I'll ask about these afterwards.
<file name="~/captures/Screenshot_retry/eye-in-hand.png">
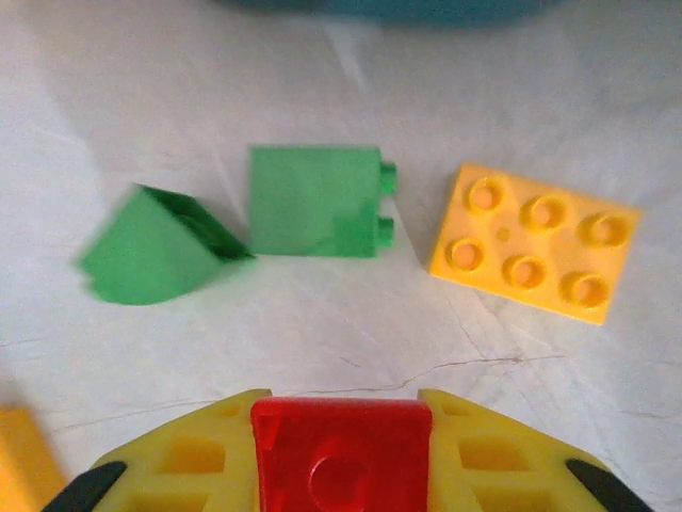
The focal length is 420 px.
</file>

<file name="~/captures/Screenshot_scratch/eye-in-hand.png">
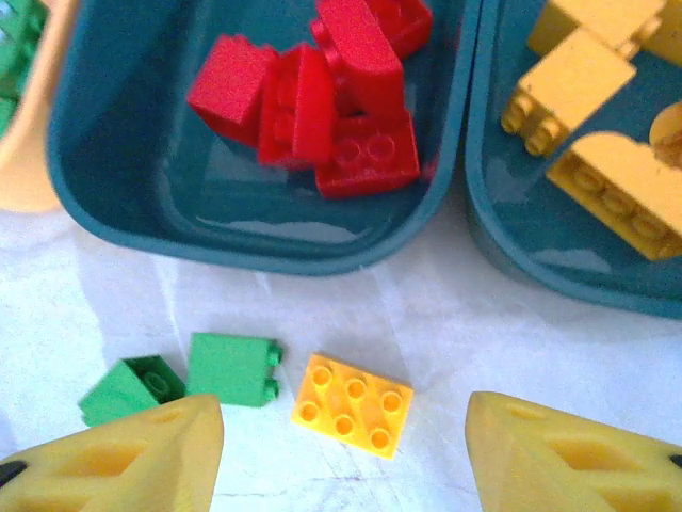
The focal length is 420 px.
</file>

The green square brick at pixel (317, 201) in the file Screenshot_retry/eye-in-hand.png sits 4.7 inches from the camera.
